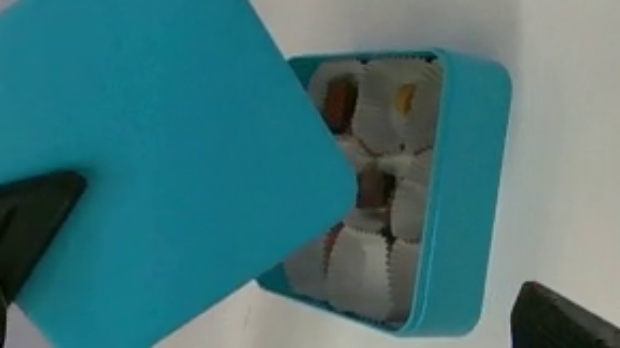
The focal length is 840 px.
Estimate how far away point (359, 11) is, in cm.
67.4
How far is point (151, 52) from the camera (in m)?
0.403
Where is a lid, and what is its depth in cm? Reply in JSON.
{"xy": [136, 74], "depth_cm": 40.4}
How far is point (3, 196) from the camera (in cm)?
39.3
